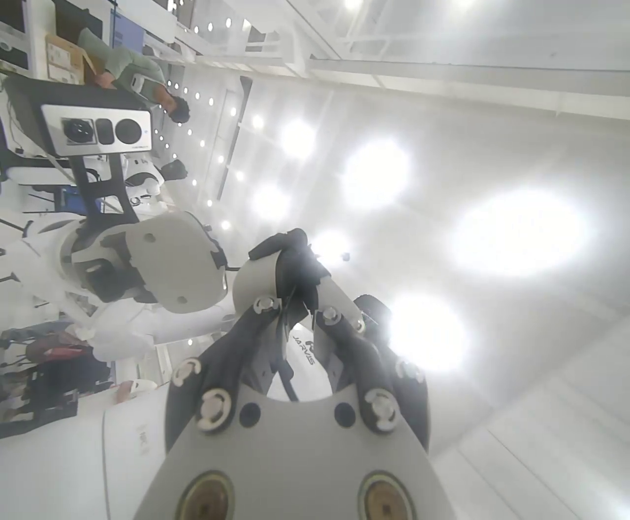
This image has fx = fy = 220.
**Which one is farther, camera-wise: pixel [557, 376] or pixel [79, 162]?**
Of pixel [557, 376] and pixel [79, 162], the more remote from the camera is pixel [557, 376].

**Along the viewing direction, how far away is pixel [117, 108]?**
Relative to the camera, pixel [117, 108] sits at a depth of 0.15 m.

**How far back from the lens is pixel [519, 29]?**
The distance between the lens and pixel [519, 29] is 2.19 m.

